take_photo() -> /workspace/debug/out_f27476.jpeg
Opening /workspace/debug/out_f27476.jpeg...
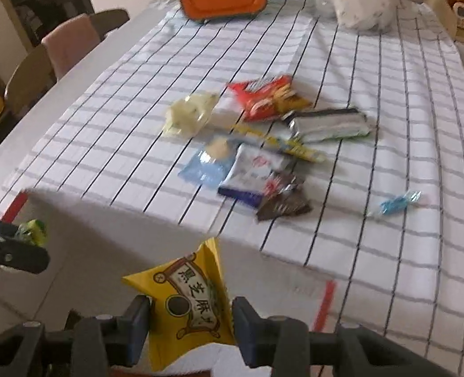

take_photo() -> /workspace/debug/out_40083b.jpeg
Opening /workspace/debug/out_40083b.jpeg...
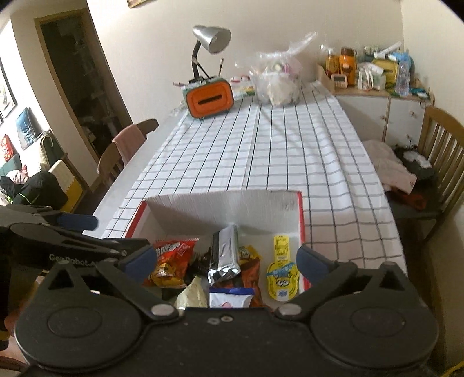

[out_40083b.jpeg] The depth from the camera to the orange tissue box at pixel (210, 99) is 79.6 cm.
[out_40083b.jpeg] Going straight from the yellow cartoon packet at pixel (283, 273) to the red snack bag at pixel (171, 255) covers 17.9 cm.
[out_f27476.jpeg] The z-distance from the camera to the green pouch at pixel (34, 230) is 19.7 cm.
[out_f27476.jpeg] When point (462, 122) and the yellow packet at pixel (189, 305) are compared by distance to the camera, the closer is the yellow packet at pixel (189, 305).
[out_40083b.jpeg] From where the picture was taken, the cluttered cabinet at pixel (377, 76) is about 69.6 cm away.
